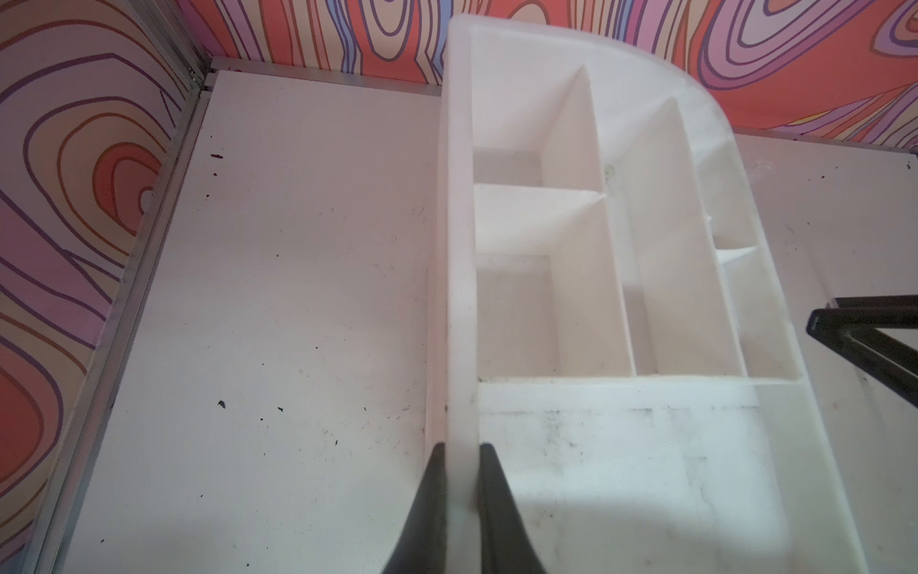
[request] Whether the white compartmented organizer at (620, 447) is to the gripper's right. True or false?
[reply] True
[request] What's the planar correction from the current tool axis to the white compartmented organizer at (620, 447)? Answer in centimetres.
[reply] The gripper should go 7.1 cm to the right and 3.7 cm down.
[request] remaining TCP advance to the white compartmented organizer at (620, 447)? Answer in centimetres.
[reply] 3.3 cm in the pointing direction.
